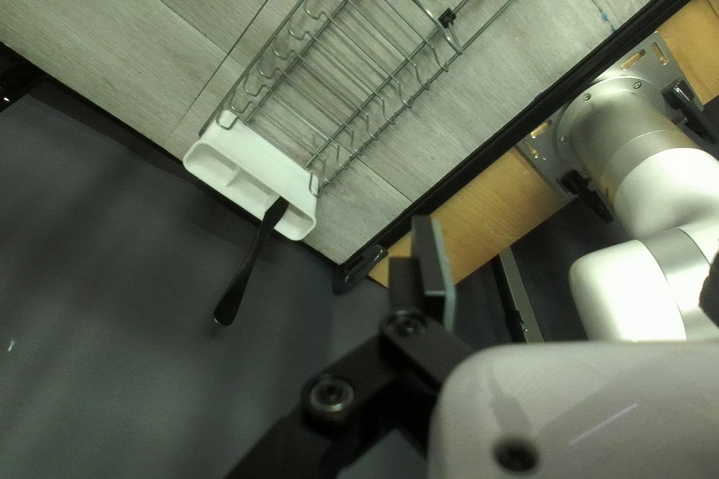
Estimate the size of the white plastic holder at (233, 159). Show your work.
True size ≈ 15.1 cm
Edge pixels: (201, 135), (315, 221)
Size in pixels = √((315 - 201)² + (221 - 135)²) = 143 px
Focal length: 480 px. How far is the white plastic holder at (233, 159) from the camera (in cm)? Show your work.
Depth = focal length · true size / size in pixels = 480 · 15.1 / 143 = 50.7 cm
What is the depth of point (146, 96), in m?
0.566
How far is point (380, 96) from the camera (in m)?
0.562
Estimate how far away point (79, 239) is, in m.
0.516
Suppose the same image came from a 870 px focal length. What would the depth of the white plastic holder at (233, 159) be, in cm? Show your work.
Depth = focal length · true size / size in pixels = 870 · 15.1 / 143 = 91.9 cm
